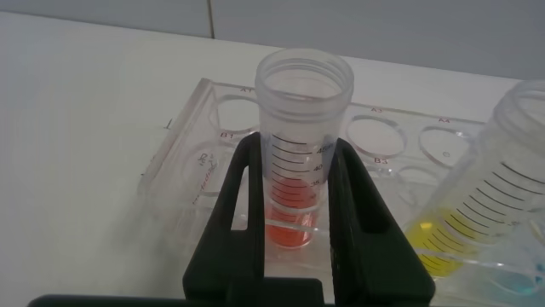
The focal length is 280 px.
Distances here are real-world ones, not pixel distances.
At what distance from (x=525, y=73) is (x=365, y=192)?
0.332 m

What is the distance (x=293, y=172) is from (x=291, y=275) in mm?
79

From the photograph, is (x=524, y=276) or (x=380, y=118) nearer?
(x=524, y=276)

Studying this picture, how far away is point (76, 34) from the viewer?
0.330m

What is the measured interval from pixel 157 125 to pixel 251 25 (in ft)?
0.522

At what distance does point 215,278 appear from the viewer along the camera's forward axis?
0.069 metres

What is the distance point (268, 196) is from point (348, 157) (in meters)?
0.042

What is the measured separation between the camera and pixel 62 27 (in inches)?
13.37

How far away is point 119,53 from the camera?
30.8cm

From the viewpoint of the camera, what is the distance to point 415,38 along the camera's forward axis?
28.9cm

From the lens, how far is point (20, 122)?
23.2cm

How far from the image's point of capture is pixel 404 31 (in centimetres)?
28.6

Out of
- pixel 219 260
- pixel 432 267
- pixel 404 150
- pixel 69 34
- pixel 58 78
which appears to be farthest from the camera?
pixel 69 34

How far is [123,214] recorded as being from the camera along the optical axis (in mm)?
182

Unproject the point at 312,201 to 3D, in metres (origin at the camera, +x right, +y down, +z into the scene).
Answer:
(0.019, 0.021, 0.126)

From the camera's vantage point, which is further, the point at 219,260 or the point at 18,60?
the point at 18,60

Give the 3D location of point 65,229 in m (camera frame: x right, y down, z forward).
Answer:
(-0.130, 0.046, 0.174)

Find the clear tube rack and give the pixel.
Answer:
[192, 162]
